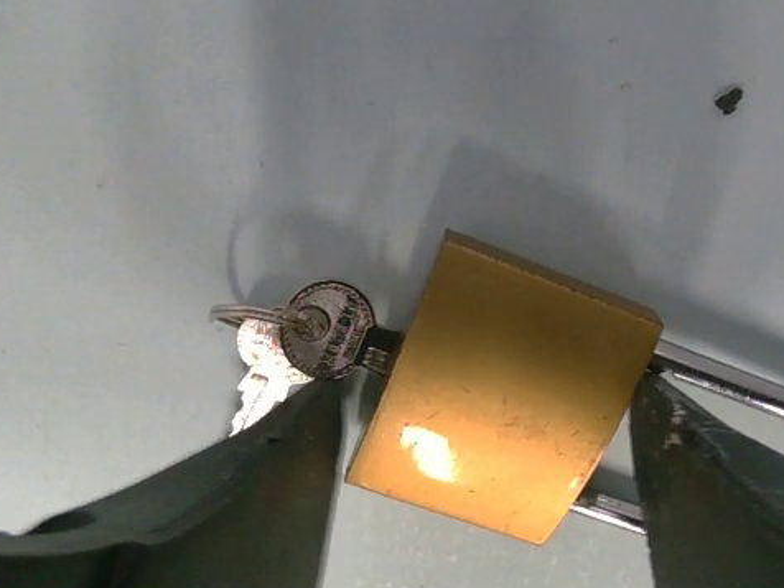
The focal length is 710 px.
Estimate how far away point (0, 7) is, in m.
0.12
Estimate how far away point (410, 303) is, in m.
0.14
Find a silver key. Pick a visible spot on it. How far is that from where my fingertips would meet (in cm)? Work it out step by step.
Where the fingertips would meet: pixel (486, 394), depth ≈ 14.9 cm
Silver key: pixel (336, 340), depth ≈ 14.5 cm
Forward = object depth - fingertip depth = 14.5 - 14.9 = -0.4 cm
Right of the fingertips ≈ -3.1 cm
Down from the fingertips ≈ -1.2 cm
Straight-line distance = √(forward² + right² + down²) = √((-0.4)² + (-3.1)² + (-1.2)²) = 3.3 cm
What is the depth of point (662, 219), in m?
0.14
